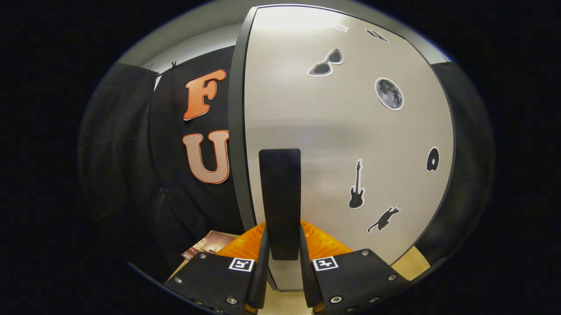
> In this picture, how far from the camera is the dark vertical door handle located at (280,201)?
About 11.6 centimeters.
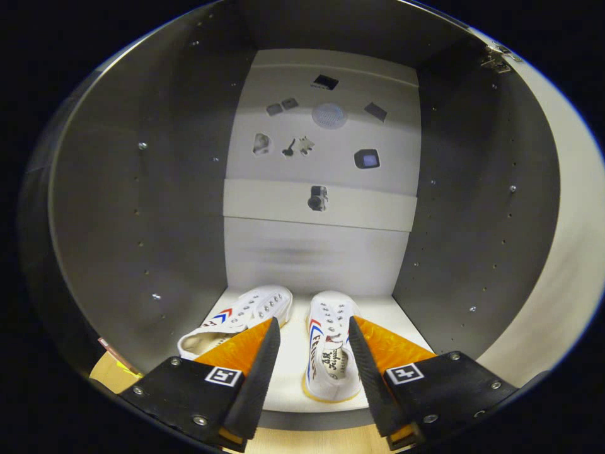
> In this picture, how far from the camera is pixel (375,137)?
About 32.0 centimeters.
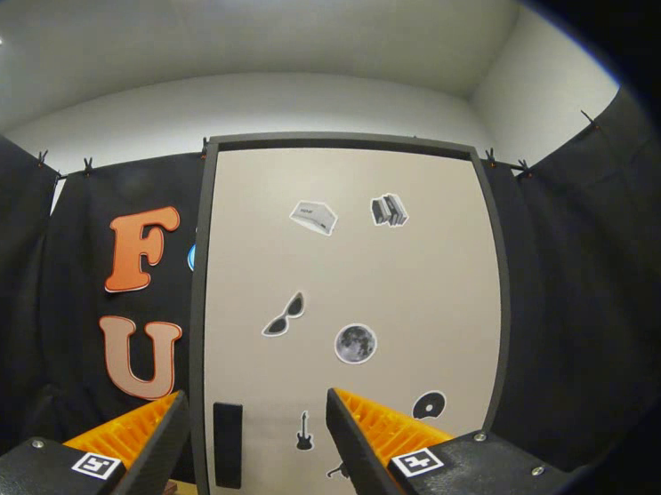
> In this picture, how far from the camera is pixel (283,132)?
About 34.4 centimeters.
